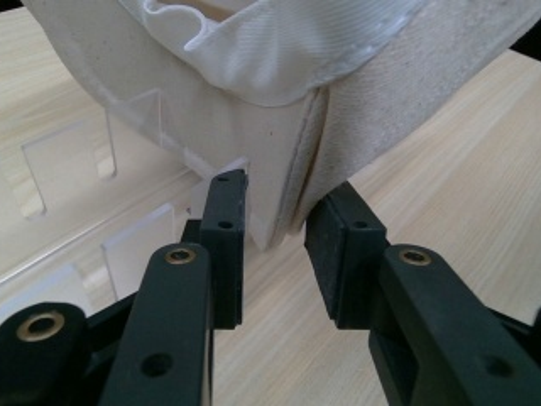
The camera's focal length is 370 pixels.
**Question:** Give me the range from the camera to pixel 289,364.
**Answer:** 0.169 m.

**Question:** Camera-to-pixel 389,330 range?
**Answer:** 0.078 m.

**Question:** closer one? pixel 100,364 / pixel 399,203
**Answer:** Pixel 100,364.

**Question:** What distance is there between pixel 399,203 and pixel 389,330?
**Answer:** 0.175 m.

**Question:** Pixel 502,36 from pixel 289,364, distance?
**Answer:** 0.147 m.

